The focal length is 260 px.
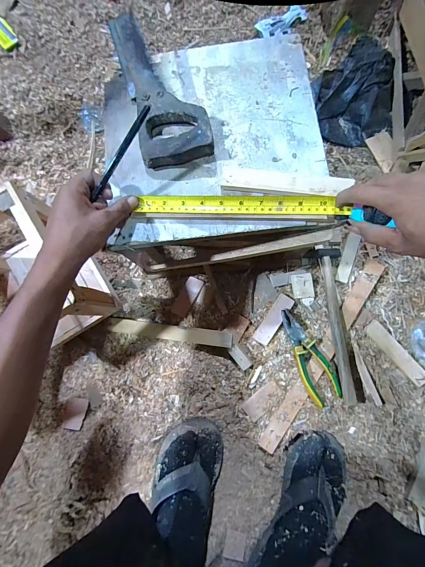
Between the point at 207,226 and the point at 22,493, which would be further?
the point at 22,493

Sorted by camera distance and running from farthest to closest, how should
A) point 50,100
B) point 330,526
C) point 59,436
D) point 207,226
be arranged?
point 50,100, point 59,436, point 330,526, point 207,226

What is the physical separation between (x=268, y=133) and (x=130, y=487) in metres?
0.641

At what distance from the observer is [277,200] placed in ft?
1.120

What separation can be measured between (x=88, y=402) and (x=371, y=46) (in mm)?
945

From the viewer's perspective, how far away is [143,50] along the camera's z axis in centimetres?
40.6

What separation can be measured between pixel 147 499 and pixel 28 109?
84.5 centimetres

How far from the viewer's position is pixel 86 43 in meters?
0.674

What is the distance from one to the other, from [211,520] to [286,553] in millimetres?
137

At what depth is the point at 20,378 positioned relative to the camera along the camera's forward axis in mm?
254

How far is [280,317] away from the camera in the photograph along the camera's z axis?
49.6 centimetres

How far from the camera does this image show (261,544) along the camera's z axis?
1.419 ft

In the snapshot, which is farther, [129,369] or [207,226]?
[129,369]

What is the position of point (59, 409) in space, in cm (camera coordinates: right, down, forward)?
(-28.8, 23.8, 49.8)

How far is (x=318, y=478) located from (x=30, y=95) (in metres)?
0.968

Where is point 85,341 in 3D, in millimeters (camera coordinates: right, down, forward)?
(-257, 117, 534)

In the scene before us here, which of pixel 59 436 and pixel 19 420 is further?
pixel 59 436

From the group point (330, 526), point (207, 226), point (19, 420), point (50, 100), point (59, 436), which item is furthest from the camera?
point (50, 100)

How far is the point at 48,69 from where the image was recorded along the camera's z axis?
64.9 centimetres

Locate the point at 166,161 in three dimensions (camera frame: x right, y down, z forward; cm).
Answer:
(-6.2, -16.4, 35.5)

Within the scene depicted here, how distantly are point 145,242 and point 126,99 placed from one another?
22.6 centimetres

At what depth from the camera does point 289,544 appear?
38.4 centimetres

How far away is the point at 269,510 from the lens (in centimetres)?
44.9
